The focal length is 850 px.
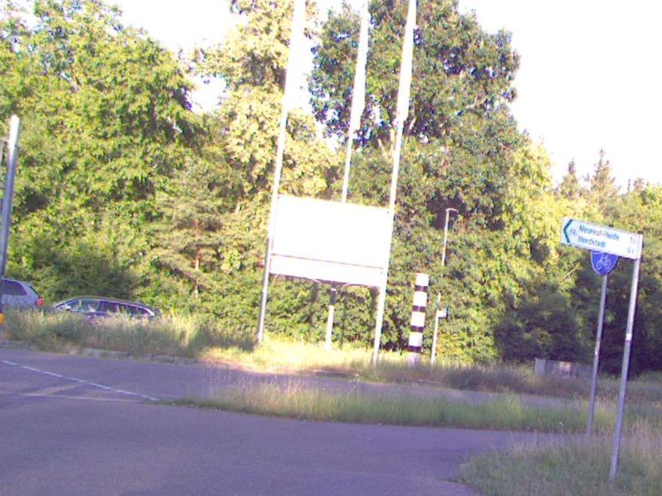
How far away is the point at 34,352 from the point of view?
19958 millimetres

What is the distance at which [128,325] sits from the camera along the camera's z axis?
22.4m

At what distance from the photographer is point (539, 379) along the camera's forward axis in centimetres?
2640

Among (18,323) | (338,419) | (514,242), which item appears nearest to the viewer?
(338,419)

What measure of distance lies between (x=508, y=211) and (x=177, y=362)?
3878 cm

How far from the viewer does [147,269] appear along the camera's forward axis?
44.5 meters

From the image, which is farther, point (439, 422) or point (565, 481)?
point (439, 422)

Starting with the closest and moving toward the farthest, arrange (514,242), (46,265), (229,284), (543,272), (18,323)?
(18,323) < (46,265) < (229,284) < (514,242) < (543,272)

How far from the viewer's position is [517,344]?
163 ft

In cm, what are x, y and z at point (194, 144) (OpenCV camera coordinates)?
(-818, -603, 5645)

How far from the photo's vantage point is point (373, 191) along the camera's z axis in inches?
2177

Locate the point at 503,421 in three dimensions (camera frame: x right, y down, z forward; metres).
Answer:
(2.95, 2.84, 14.10)

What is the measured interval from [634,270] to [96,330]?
1640 cm

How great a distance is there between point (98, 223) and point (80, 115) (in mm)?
13004

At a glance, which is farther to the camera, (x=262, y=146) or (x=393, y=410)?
(x=262, y=146)

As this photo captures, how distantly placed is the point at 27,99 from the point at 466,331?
99.4 feet

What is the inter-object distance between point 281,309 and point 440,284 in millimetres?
8665

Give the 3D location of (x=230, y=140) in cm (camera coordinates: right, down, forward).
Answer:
(-577, -606, 5407)

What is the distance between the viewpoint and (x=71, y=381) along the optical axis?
15.1 metres

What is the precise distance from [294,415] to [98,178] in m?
39.9

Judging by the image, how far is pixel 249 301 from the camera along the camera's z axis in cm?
4534

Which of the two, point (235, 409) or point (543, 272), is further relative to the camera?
point (543, 272)

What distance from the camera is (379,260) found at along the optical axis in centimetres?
2407
